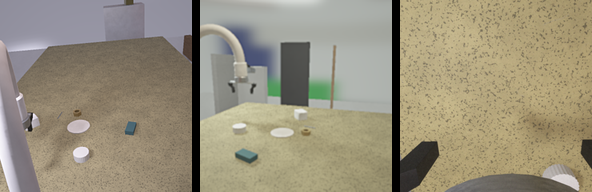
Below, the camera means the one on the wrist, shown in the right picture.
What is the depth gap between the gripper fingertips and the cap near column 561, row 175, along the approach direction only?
9.9 cm
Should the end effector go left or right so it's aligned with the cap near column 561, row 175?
right
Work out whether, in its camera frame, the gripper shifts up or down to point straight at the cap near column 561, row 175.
down
